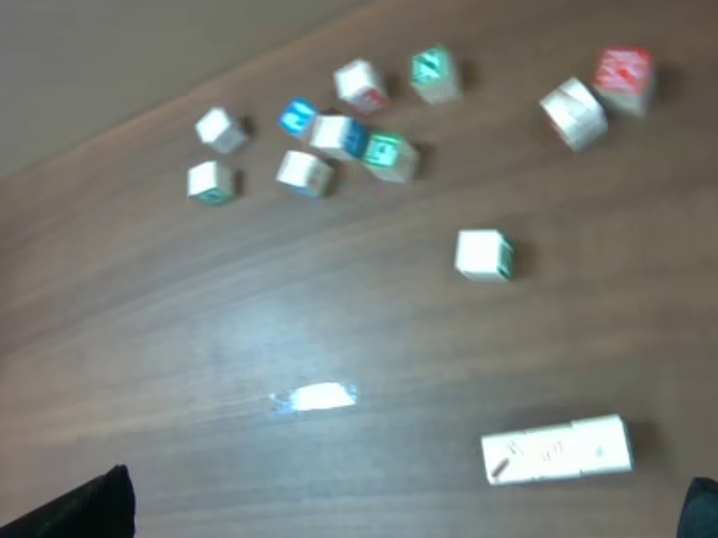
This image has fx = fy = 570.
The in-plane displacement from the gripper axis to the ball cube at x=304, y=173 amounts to 94 millimetres to the left and 39 millimetres down.
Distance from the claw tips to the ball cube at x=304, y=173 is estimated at 444 millimetres.
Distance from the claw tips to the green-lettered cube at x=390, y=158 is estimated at 400 millimetres.
